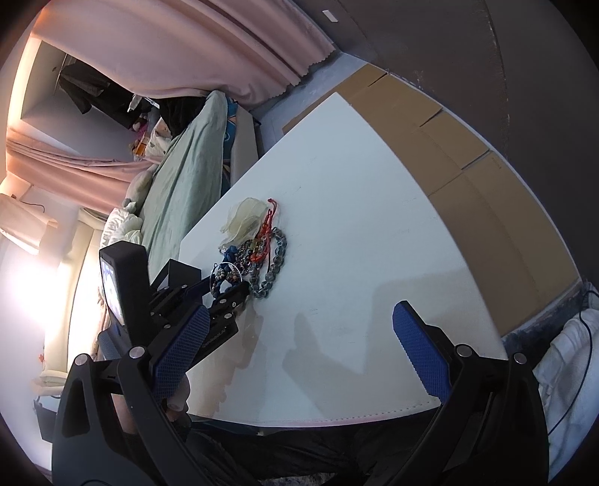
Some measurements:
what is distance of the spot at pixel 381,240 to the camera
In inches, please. 6.7
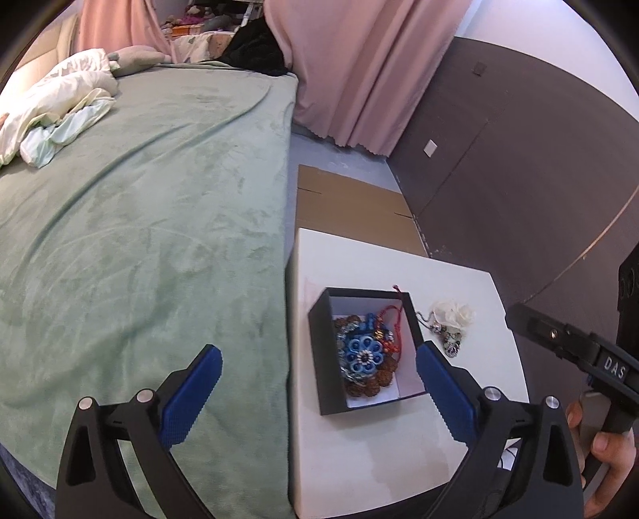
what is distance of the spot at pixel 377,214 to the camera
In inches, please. 49.4
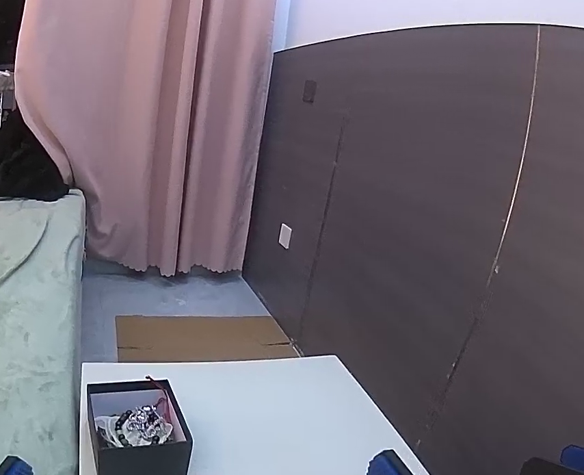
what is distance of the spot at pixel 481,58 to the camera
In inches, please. 34.7
